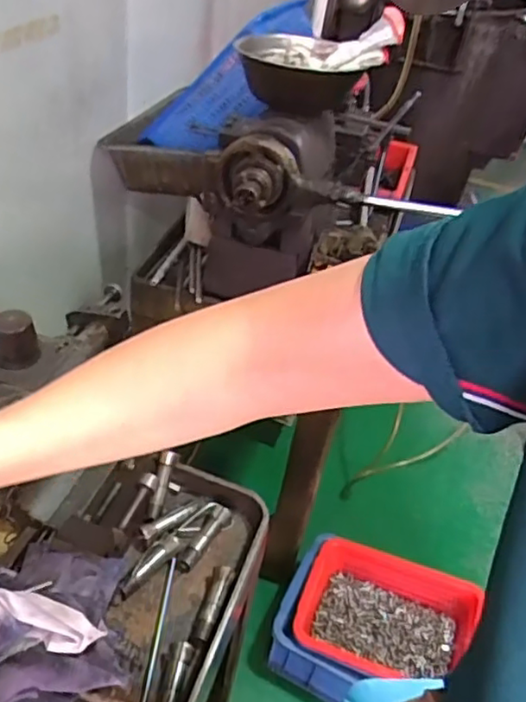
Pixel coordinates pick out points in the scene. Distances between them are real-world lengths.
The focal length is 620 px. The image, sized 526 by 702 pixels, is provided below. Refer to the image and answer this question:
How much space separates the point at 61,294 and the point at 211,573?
67.4 centimetres

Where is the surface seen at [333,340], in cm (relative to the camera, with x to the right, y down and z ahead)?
(3.4, -0.5, 31.6)

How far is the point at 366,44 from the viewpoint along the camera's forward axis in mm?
835

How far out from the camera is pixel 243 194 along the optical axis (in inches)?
31.30

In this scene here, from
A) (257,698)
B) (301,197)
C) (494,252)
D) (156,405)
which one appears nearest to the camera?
(494,252)

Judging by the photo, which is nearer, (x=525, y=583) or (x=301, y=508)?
(x=525, y=583)

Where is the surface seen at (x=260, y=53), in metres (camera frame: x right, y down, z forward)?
(-0.007, -0.412, 0.893)

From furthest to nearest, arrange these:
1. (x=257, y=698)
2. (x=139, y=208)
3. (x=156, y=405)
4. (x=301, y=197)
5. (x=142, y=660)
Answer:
1. (x=139, y=208)
2. (x=257, y=698)
3. (x=301, y=197)
4. (x=142, y=660)
5. (x=156, y=405)

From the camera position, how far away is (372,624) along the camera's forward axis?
1.205 m

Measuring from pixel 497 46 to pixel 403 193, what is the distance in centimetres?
86.4

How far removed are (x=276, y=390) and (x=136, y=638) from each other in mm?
345

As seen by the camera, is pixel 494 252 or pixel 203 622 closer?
pixel 494 252

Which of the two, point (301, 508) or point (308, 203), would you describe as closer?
point (308, 203)

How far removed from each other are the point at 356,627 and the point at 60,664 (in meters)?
0.988

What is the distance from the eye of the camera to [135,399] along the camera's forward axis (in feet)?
1.097

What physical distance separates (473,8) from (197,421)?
1938mm

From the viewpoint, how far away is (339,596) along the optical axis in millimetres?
1242

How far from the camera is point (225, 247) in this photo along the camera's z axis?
0.929 metres

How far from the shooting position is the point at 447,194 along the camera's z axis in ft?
8.210

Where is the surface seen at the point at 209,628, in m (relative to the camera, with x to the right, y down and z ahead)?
(-0.052, 0.263, 0.578)

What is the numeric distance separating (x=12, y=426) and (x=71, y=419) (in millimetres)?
32

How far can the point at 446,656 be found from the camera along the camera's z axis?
117.4 centimetres

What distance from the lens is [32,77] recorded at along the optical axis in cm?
100.0
